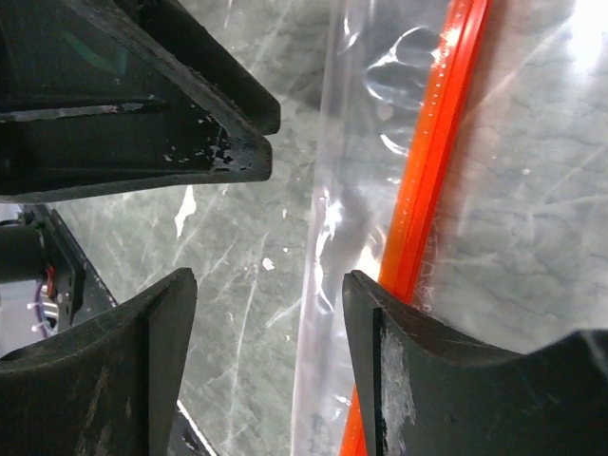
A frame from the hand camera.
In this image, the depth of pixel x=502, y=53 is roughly 13 cm.
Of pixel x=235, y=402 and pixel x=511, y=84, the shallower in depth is pixel x=511, y=84.
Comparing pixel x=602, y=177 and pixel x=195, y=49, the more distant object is pixel x=195, y=49.
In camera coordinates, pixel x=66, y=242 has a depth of 42 cm.
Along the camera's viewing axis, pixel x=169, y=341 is 11 cm out.
